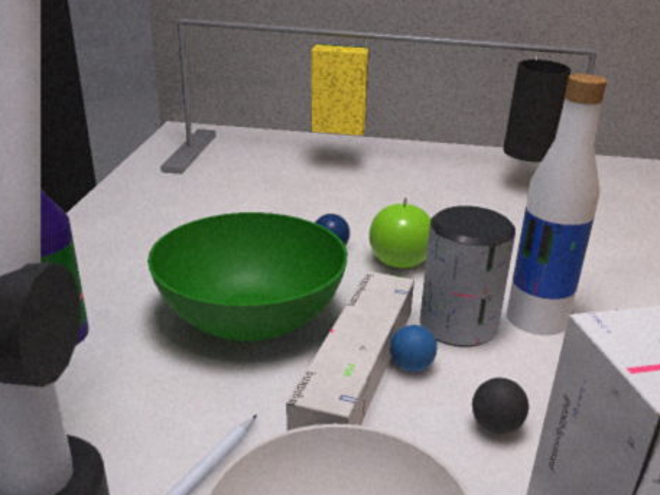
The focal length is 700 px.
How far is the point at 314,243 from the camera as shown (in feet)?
2.264

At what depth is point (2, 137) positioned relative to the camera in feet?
1.151

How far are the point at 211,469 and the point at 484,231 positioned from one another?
29.0 centimetres

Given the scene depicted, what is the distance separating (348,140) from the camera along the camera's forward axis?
1.116 m

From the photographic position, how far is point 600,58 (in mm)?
1032

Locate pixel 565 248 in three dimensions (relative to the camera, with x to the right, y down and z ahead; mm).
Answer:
(205, 1, 602)

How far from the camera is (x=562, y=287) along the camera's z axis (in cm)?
62.1

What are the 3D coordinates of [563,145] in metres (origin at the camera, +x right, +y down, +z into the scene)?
(0.195, -0.085, 0.580)

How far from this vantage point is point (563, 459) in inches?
16.07

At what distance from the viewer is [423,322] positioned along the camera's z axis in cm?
63.8

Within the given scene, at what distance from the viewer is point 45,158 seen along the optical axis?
1084 millimetres

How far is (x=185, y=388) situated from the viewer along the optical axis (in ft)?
1.854

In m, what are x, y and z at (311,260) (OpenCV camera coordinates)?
(-0.018, 0.013, 0.690)
